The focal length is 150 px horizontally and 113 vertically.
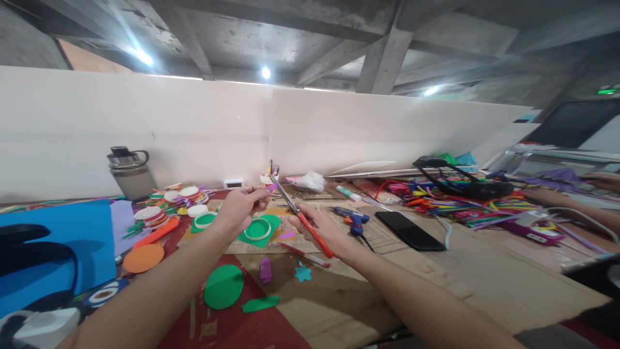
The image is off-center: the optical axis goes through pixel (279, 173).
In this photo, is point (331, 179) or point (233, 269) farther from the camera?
point (331, 179)

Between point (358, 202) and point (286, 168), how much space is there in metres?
0.330

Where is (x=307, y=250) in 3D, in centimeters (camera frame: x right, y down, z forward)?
(6.3, 23.1, 34.5)

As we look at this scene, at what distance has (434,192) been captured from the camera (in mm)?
563

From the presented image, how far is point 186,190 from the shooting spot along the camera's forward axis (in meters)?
0.500

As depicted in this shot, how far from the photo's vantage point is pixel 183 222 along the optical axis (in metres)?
0.430

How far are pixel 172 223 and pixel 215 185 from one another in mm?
261

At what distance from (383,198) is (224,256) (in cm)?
58.8

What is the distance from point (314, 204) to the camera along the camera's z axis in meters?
0.538

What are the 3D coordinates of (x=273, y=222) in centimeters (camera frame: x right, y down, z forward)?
(-1.8, 17.7, 41.4)

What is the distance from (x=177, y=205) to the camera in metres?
0.496

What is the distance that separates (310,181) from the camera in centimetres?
57.6

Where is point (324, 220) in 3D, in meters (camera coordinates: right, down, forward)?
(0.079, 0.109, 0.268)

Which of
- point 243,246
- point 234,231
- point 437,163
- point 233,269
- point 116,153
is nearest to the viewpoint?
point 234,231

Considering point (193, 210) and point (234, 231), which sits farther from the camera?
point (193, 210)

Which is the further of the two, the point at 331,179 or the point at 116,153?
the point at 331,179

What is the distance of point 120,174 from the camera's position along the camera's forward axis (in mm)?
455

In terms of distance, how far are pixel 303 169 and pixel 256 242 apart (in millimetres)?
432

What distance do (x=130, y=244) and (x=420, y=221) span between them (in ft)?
2.597

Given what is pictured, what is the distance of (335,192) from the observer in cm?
65.0

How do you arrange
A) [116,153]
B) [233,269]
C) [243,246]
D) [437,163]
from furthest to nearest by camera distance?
[437,163], [116,153], [243,246], [233,269]

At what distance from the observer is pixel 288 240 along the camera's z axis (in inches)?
14.86

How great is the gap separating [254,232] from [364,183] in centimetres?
57.6
